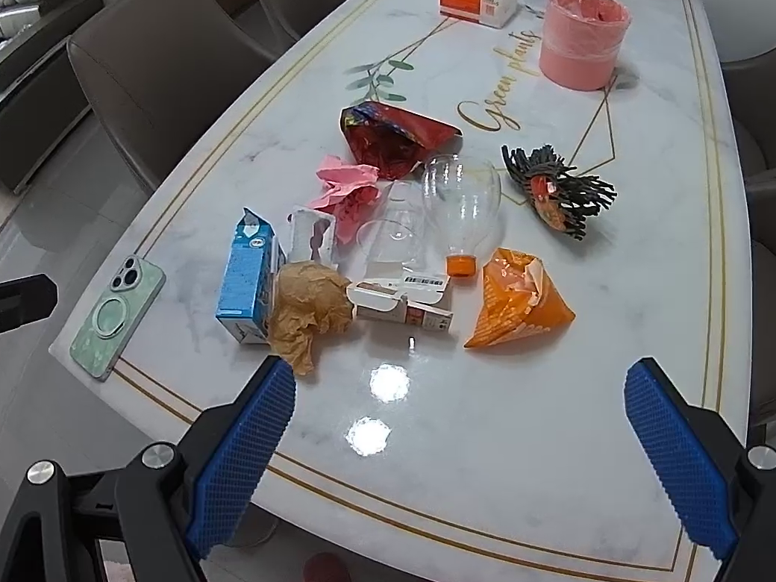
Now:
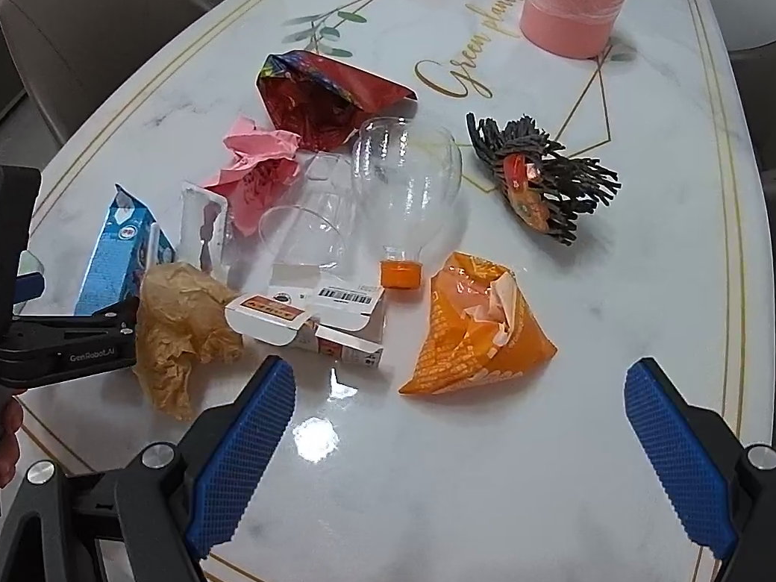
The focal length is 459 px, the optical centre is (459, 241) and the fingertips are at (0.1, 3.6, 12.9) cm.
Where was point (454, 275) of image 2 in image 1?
[499, 264]
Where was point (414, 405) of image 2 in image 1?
[475, 355]
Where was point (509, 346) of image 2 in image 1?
[540, 306]
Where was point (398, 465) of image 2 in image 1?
[464, 398]
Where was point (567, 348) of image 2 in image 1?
[583, 316]
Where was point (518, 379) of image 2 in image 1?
[547, 334]
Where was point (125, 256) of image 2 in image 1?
[258, 259]
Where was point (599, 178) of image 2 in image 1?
[600, 190]
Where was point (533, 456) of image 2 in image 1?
[560, 390]
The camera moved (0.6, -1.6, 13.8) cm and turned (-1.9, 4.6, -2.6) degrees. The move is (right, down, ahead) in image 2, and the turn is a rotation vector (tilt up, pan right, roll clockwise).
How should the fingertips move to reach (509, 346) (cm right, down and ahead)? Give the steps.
In image 1: (540, 306)
Lens distortion: small
Corrected for the turn = (540, 306) rotated by (1.9, -4.6, 2.6) degrees = (500, 293)
Parallax in y = 293 - 346 = -53 px
Pixels from centre = 293 - 241 = 52 px
Depth = (focal length * move down - pixels from centre * move ahead) / parallax = (459 * (-1.6) - 52 * 13.8) / (-53) = (-734.4 - 717.6) / (-53) = -1452 / (-53) = 27.4 cm
Right of the camera: about 3.1 cm
Down from the camera: about 6.4 cm
Offset = (right, down, depth) - fingertips = (3.1, 6.4, 27.4) - (0.1, 3.6, 12.9) = (3.0, 2.8, 14.5) cm
Between the fingers? no
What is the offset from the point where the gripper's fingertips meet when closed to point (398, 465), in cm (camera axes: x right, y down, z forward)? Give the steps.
In image 1: (464, 398)
Lens distortion: too large to triangulate
Estimated depth: about 27.5 cm
Right of the camera: about -4.1 cm
Down from the camera: about 14.8 cm
Offset = (right, down, depth) - fingertips = (-4.1, 14.8, 27.5) - (0.1, 3.6, 12.9) = (-4.2, 11.2, 14.6) cm
Between the fingers? no
